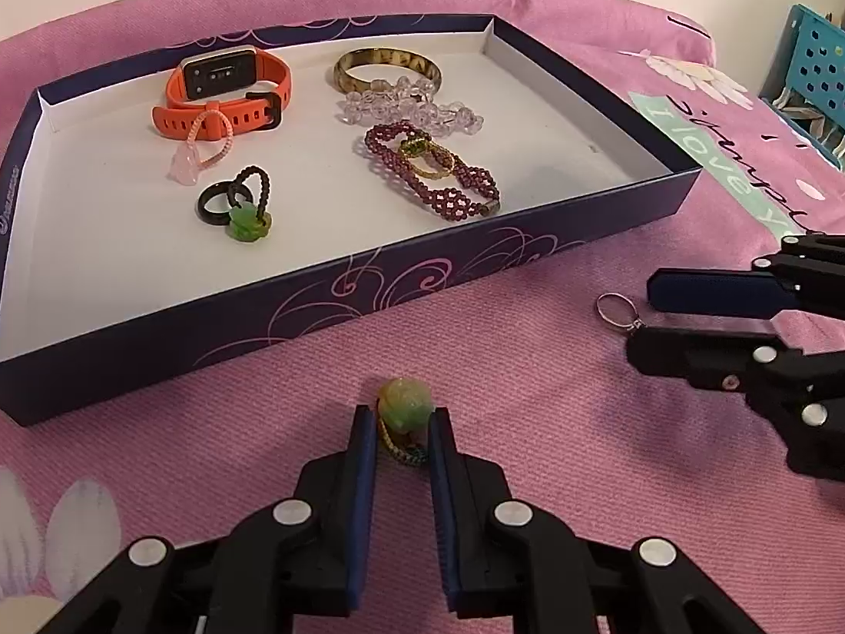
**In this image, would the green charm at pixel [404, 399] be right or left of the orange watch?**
Right

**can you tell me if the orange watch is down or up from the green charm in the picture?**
Up

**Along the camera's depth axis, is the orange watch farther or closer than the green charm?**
Farther

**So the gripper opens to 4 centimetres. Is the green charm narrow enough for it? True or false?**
True

